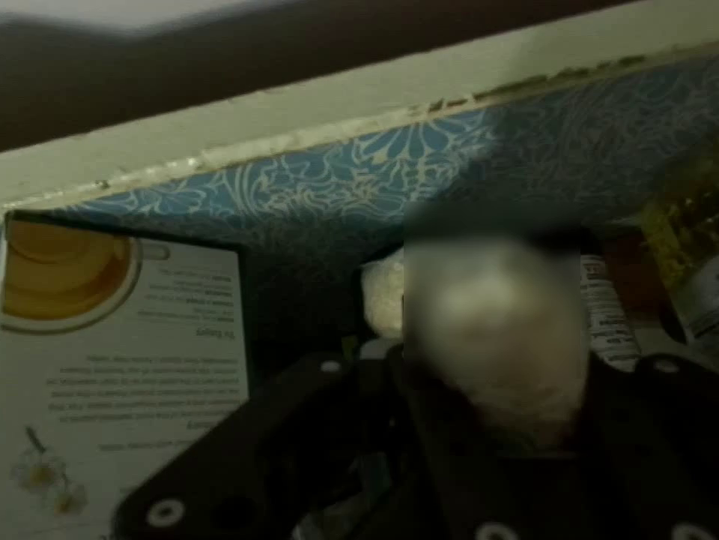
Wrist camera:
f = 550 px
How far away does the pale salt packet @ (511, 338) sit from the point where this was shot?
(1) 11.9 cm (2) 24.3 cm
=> (1)
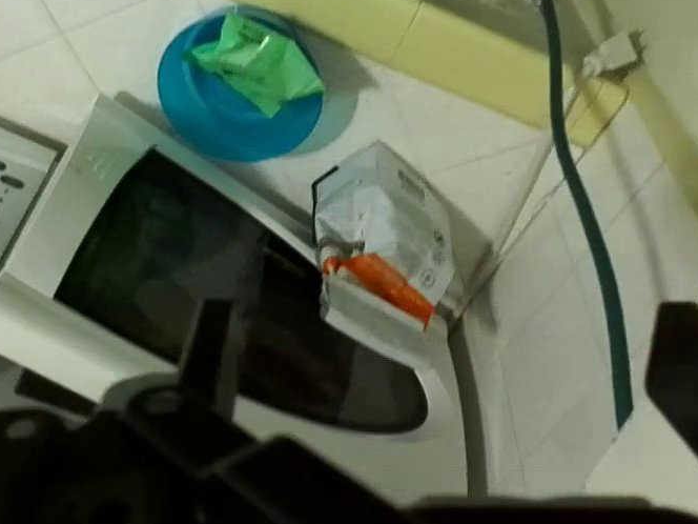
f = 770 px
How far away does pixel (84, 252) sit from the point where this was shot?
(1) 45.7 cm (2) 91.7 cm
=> (1)
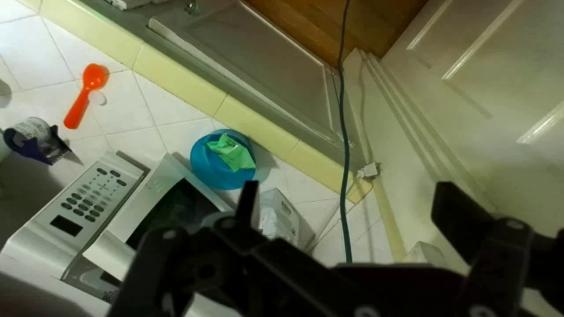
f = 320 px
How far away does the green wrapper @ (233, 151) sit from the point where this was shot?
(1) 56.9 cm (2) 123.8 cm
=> (1)
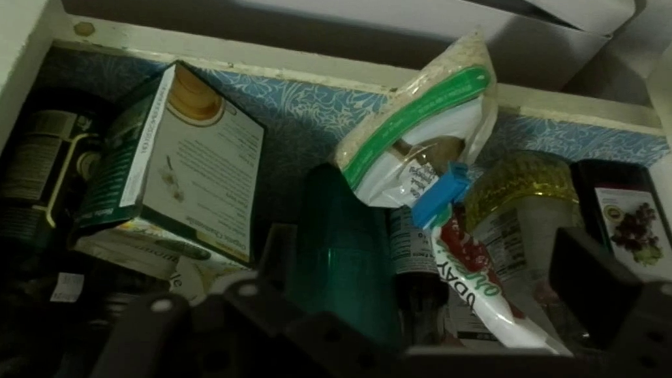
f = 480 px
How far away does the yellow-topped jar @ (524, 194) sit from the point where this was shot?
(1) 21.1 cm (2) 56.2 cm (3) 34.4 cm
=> (3)
